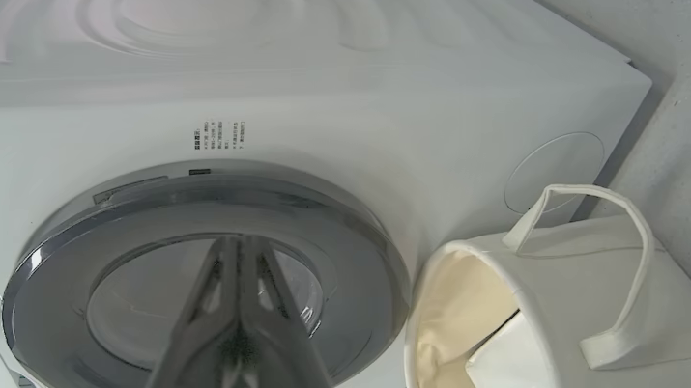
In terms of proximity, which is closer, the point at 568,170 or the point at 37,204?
the point at 37,204

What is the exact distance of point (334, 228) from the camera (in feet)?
1.598

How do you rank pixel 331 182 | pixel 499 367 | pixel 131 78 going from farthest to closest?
pixel 499 367
pixel 331 182
pixel 131 78

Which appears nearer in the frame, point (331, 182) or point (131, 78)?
point (131, 78)

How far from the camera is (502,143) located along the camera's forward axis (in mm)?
533

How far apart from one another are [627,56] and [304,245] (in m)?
0.417

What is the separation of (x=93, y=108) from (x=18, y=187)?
0.388 ft

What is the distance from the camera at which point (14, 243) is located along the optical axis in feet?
1.462

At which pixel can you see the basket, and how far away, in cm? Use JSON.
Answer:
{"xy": [670, 374], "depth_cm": 44.5}

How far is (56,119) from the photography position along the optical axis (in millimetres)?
373

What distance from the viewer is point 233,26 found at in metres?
0.522

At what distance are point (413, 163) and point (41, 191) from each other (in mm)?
376

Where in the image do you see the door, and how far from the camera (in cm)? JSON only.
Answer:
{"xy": [51, 336], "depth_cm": 51.8}

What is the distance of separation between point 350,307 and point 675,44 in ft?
1.446

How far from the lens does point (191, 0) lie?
0.568 m

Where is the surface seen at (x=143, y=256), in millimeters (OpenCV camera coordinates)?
(-226, 71, 507)

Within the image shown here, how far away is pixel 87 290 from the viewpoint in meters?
0.501

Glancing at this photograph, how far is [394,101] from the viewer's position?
46.2cm

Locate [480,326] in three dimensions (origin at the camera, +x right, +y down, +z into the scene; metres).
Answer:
(0.174, 0.176, 0.688)
